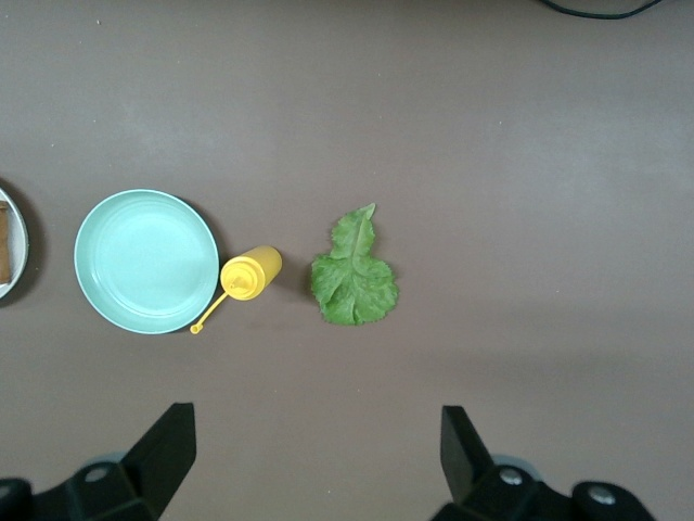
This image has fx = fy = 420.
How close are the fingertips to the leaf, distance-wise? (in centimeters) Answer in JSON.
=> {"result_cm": 41.5}
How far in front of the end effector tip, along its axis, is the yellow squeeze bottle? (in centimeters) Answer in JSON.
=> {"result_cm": 28.0}
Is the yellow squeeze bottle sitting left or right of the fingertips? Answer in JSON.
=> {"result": "left"}
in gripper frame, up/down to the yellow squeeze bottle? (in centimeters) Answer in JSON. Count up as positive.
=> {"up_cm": 1.8}
